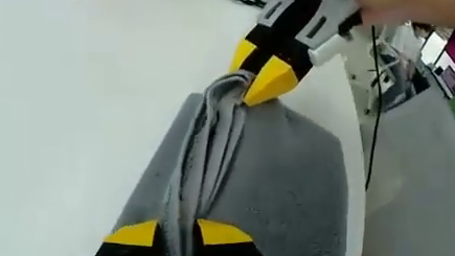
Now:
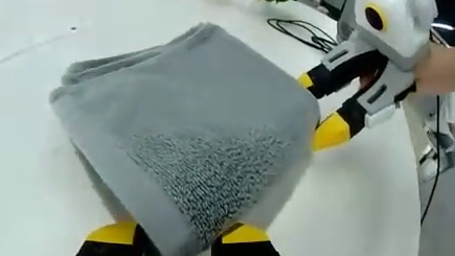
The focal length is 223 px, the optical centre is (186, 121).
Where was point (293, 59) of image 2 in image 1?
[202, 19]
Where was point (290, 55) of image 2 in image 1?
[198, 16]
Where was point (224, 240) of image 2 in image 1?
on the gripper
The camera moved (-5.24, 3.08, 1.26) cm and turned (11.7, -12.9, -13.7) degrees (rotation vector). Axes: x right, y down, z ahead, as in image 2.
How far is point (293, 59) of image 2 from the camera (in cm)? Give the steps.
Same point in image 1: (202, 19)
Lens distortion: too large to triangulate
Estimated depth ~ 37.5 cm
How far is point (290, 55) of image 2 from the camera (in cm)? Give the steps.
Same point in image 1: (198, 16)
Lens distortion: too large to triangulate
Estimated depth ~ 38.1 cm
